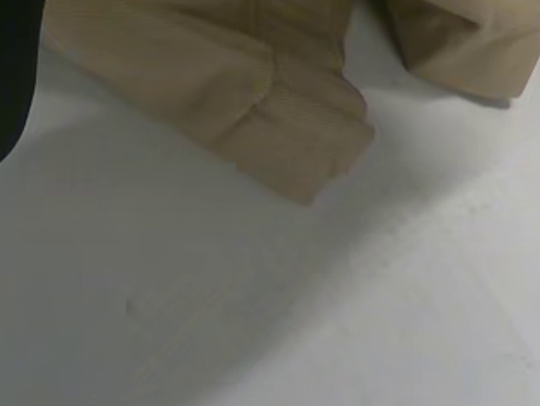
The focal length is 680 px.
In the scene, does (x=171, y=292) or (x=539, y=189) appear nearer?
(x=171, y=292)

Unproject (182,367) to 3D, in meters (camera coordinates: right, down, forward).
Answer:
(-0.018, 0.033, 0.147)

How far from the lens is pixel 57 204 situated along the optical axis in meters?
0.151

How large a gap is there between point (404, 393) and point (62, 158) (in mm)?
98

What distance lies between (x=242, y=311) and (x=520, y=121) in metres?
0.156

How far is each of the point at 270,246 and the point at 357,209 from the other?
3.3cm

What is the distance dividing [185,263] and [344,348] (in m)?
0.044

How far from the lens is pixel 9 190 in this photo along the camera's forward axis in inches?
5.84

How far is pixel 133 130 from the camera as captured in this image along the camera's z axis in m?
0.170

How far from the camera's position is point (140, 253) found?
0.155 meters

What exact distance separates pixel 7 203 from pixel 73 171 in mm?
16

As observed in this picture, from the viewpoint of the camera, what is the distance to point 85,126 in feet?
0.540

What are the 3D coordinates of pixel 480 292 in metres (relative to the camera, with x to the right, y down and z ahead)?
(0.063, 0.027, 0.201)

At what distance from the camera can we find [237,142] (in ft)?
0.601

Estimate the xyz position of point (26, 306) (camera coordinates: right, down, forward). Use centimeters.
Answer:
(-4.6, 1.9, 13.9)

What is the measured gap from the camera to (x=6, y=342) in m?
0.135

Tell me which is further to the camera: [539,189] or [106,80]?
[539,189]

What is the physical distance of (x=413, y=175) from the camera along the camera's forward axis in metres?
0.212

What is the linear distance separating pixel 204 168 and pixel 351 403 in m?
0.066

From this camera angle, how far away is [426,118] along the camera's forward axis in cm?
23.1

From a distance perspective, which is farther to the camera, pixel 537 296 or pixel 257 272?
pixel 537 296
